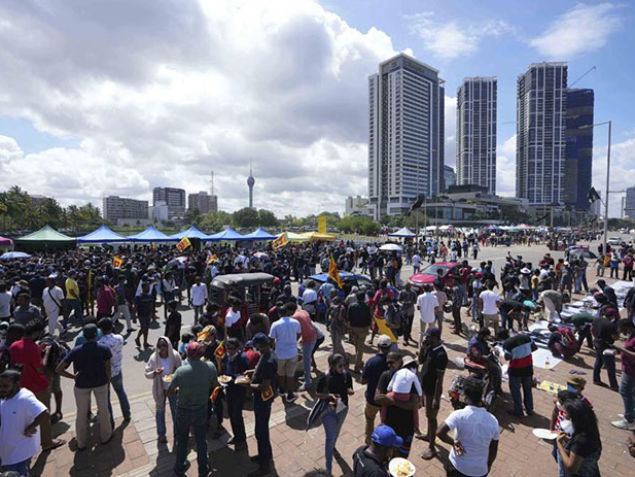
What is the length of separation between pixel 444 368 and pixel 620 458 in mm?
2710

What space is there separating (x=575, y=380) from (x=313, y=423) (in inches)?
121

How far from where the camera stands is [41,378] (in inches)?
180

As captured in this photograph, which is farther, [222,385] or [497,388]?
[497,388]

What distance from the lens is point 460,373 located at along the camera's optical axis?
7.12 meters

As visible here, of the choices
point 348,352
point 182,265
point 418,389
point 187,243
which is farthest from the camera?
point 187,243

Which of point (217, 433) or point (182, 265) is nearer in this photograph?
point (217, 433)

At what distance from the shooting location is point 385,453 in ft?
8.31

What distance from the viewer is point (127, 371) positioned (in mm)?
7124

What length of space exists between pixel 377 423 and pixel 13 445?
4715 mm

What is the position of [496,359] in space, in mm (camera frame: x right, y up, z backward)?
(3079, -2079, -5590)

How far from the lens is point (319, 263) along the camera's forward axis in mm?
23922

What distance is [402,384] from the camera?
3798 millimetres

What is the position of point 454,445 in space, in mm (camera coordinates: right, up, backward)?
(1343, -2035, -3184)

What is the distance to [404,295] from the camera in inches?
351

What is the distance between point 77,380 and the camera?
14.7 feet

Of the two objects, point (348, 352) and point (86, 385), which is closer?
point (86, 385)

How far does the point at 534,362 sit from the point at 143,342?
9999 mm

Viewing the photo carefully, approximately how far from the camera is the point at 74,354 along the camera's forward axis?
175 inches

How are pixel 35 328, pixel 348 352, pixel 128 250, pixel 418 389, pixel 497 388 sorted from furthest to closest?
pixel 128 250 > pixel 348 352 > pixel 497 388 > pixel 35 328 > pixel 418 389

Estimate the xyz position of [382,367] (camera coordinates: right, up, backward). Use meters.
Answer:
(0.87, -1.73, -4.34)

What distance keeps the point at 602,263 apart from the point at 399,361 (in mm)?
23352

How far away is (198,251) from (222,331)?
57.2ft
